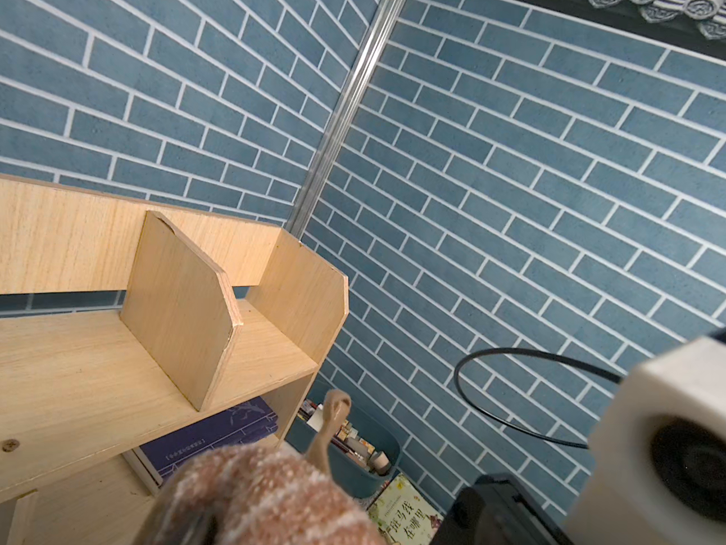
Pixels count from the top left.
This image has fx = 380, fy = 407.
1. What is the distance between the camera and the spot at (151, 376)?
About 12.6 in from the camera.
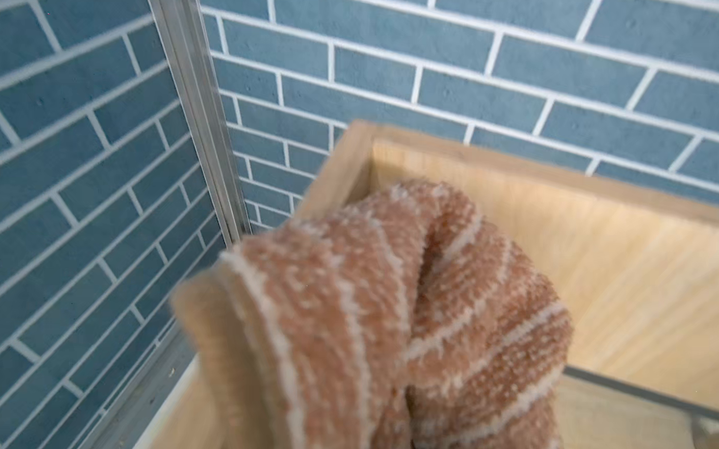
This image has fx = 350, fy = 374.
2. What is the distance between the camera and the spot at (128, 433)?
About 16.1 in from the camera.
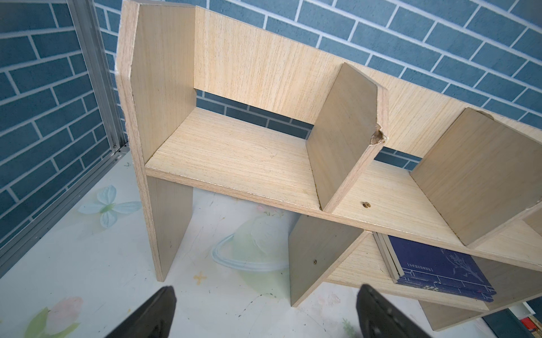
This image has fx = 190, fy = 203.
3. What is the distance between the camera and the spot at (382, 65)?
About 17.8 in from the camera.
